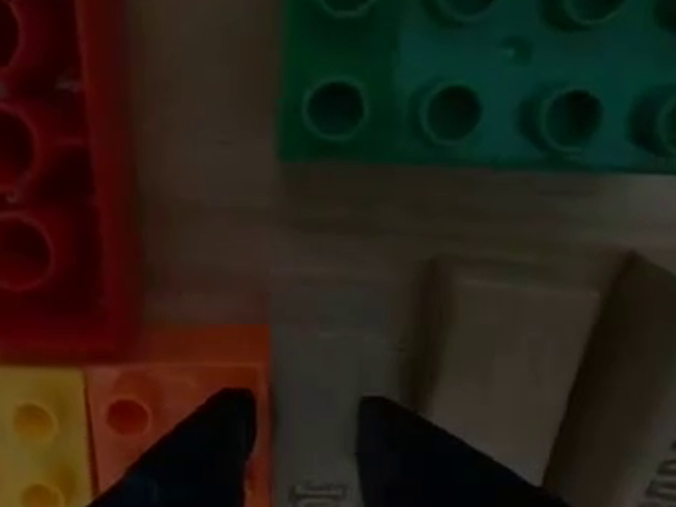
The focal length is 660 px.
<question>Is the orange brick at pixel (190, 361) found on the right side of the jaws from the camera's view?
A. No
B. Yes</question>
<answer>A. No</answer>
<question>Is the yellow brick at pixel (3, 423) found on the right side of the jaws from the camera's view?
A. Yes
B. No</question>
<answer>B. No</answer>
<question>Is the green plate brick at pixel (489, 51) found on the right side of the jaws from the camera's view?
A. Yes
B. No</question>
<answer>A. Yes</answer>
